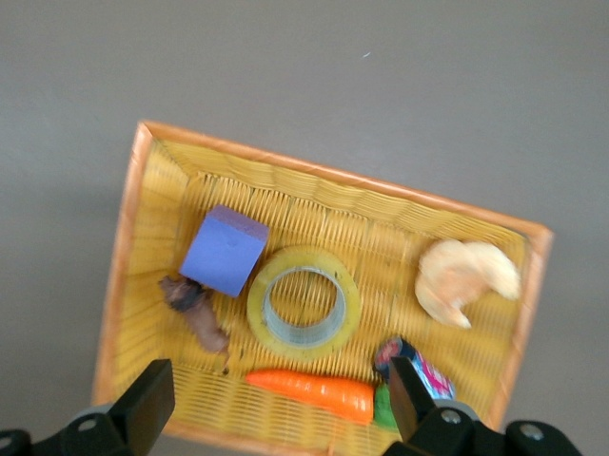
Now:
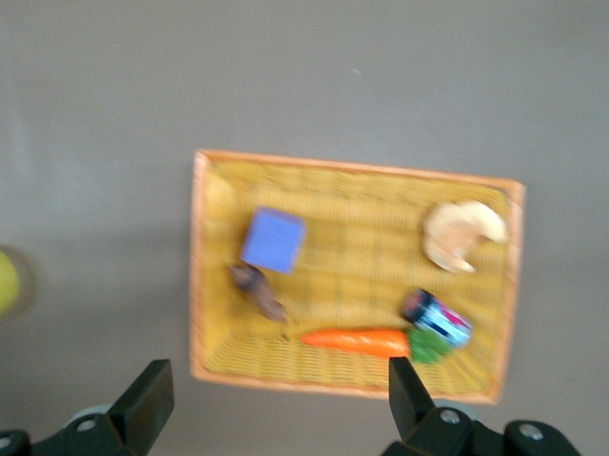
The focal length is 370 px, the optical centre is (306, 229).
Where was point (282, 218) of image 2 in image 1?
[239, 225]
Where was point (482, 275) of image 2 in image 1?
[481, 336]
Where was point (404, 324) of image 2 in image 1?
[374, 377]
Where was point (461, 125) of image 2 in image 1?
[485, 144]
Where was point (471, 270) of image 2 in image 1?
[468, 327]
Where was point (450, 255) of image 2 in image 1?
[445, 304]
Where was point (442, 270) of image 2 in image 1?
[433, 320]
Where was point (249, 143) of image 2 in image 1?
[217, 123]
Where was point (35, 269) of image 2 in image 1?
out of view
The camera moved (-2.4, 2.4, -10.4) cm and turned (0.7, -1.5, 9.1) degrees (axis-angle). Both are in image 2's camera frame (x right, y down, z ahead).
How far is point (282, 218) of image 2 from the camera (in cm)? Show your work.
Same point in image 1: (239, 225)
Lens distortion: small
Without the rotation = (239, 225) rotated by (-0.7, 1.5, -9.1) degrees = (249, 239)
Shift in x = 249 − 282 = -33 px
Pixels from centre = 249 − 306 = -57 px
Depth = (focal length × move right − pixels from centre × move ahead) ÷ shift = (370 × (-2.4) − (-57) × (-10.4)) ÷ (-33) = (-888 − 592.8) ÷ (-33) = -1480.8 ÷ (-33) = 44.9 cm
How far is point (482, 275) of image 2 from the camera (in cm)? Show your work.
Same point in image 1: (481, 336)
Lens distortion: small
Without the rotation = (481, 336) rotated by (-0.7, 1.5, -9.1) degrees = (509, 312)
Shift in y = 312 − 275 = 37 px
Pixels from centre = 312 − 229 = 83 px
Depth = (focal length × move down − pixels from centre × move ahead) ÷ shift = (370 × 2.4 − 83 × (-10.4)) ÷ 37 = (888 − (-863.2)) ÷ 37 = 1751.2 ÷ 37 = 47.3 cm
